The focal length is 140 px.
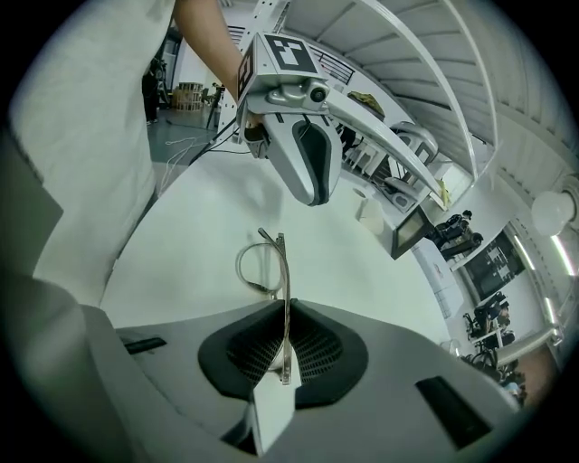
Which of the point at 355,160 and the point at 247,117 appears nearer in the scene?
the point at 247,117

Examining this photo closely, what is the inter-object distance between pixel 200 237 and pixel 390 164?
4574 millimetres

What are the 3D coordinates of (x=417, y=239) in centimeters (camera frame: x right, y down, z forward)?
(25.4, 1.5, 21.4)

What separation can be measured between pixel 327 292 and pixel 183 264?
16.6 centimetres

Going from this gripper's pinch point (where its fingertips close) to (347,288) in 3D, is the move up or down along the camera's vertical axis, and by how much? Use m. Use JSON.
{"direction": "down", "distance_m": 0.024}

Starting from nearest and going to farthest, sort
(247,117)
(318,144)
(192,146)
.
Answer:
(247,117) < (318,144) < (192,146)

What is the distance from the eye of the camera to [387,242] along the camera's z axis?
0.296 meters

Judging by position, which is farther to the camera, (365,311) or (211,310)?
(365,311)

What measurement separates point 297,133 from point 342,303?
0.656ft

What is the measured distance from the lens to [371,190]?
106.6 cm

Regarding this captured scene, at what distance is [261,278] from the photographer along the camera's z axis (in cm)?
14.0

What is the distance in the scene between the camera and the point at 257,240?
0.560ft

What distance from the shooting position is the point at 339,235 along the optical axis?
0.239 meters

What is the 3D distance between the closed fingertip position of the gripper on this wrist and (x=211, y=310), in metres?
0.066

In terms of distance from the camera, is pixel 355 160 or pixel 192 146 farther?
pixel 355 160

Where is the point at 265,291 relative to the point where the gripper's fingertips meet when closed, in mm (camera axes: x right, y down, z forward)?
(-18, 9, 26)

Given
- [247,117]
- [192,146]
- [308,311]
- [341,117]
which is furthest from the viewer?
[192,146]

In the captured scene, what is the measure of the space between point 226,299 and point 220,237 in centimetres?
7.4

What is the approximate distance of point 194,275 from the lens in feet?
0.379

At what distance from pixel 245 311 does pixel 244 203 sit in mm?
156

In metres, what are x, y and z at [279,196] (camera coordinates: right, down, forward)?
(-0.021, -0.066, 0.252)

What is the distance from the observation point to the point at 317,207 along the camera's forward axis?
0.902 ft

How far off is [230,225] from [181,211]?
0.239 feet

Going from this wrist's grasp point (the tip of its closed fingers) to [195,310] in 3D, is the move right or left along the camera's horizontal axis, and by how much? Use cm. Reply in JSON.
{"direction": "left", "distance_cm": 7.7}

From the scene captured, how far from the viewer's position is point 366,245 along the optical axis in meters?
0.252

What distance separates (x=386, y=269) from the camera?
228 millimetres

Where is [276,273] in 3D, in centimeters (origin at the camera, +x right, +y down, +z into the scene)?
(-1.6, 4.8, 15.0)
